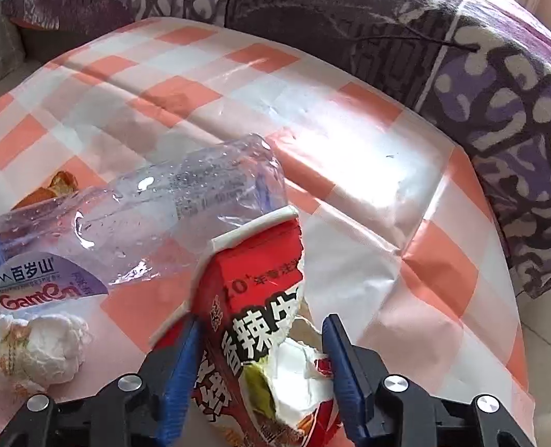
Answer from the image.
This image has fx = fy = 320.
[INFO] the crumpled white tissue @ (x=32, y=347) depth: 100 mm
[INFO] the red crushed noodle cup @ (x=265, y=362) camera distance: 89 mm
[INFO] further back: the surface at (x=52, y=35) or the purple cover @ (x=420, y=26): the surface at (x=52, y=35)
[INFO] straight-line distance the surface at (x=110, y=116) to the purple cover @ (x=420, y=26): 301 mm
[INFO] larger camera distance the surface at (x=128, y=46) or the surface at (x=110, y=116): the surface at (x=128, y=46)
